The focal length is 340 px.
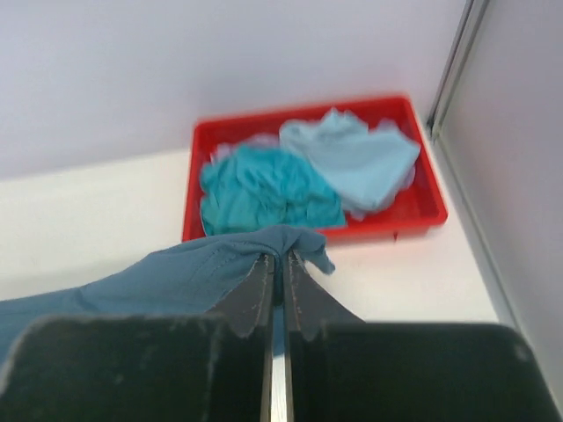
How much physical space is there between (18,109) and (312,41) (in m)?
0.567

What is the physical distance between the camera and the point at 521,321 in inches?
21.27

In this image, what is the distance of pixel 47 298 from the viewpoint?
0.294 m

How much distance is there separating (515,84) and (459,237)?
9.80 inches

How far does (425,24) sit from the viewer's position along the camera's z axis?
0.572m

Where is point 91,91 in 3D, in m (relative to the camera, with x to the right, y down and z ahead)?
(-0.355, -0.230, 0.630)

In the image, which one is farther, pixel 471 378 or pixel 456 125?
pixel 456 125

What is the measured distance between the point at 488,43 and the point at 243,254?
1.933 feet

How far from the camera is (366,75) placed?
65.7 cm

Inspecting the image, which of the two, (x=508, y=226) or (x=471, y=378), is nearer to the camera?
(x=471, y=378)

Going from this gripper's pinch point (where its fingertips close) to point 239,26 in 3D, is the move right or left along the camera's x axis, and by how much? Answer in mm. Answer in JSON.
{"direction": "left", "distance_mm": 68}

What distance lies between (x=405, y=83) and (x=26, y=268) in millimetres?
845

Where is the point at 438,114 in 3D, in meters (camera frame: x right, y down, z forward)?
(0.329, -0.213, 0.720)

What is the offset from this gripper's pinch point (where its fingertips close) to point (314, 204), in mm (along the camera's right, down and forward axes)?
(57, -37, 451)

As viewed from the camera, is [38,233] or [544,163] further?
[38,233]

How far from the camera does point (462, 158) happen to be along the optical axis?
67.0cm

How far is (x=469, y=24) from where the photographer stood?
559mm

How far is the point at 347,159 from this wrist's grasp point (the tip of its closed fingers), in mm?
460

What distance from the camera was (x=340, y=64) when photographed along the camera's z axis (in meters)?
0.631

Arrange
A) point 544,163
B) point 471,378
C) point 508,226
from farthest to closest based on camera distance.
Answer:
point 508,226, point 544,163, point 471,378

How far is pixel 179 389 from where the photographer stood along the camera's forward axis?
0.030 m

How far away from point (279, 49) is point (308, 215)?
0.294 meters

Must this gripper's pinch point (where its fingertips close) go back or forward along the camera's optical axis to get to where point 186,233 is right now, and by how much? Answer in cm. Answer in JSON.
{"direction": "forward", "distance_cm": 43.1}

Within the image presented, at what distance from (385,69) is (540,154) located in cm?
31.2

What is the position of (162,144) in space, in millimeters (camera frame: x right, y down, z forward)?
(-269, -159, 766)

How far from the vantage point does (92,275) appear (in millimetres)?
653

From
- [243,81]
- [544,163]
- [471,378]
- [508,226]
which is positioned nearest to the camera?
[471,378]
